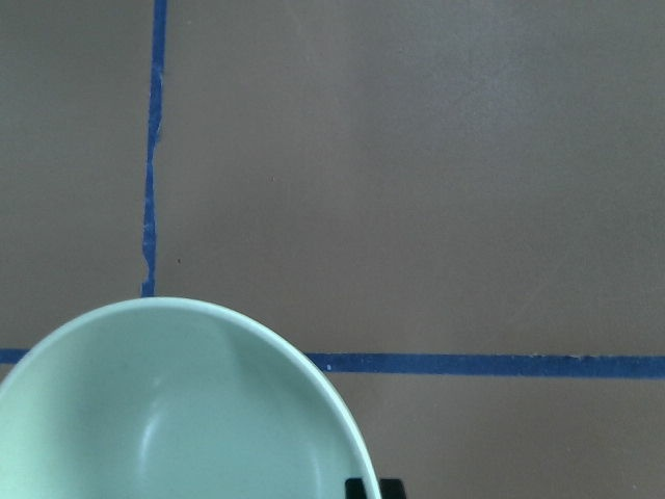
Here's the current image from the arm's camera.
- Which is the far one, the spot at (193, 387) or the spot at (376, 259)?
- The spot at (376, 259).
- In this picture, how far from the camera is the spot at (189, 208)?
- 29.0cm.
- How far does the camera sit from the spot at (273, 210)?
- 27.4cm.
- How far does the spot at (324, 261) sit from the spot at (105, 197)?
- 15.4cm.
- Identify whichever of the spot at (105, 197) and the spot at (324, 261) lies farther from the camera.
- The spot at (105, 197).
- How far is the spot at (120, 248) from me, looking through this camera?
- 30.0cm.
